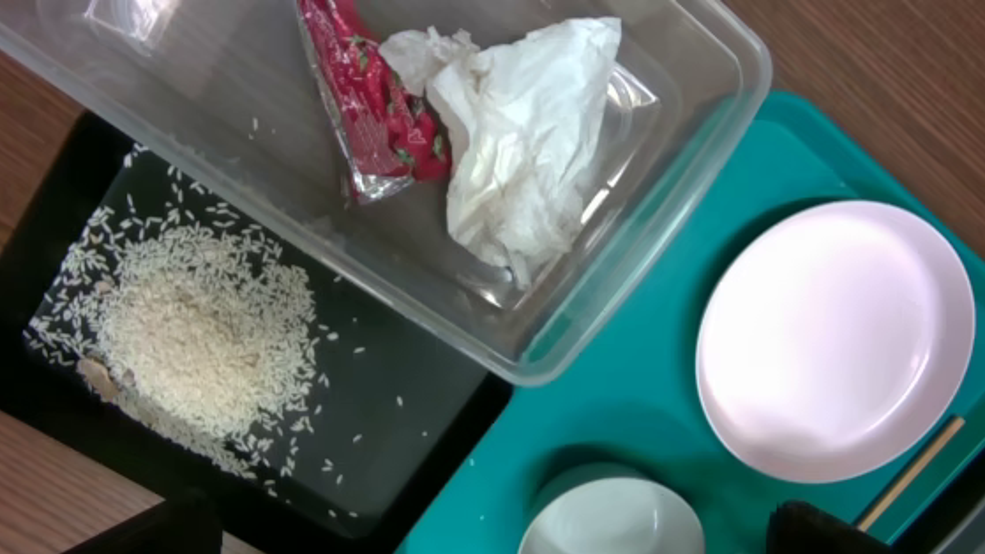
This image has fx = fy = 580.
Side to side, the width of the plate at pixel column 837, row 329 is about 19.0 cm.
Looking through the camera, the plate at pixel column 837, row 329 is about 38.3 cm away.
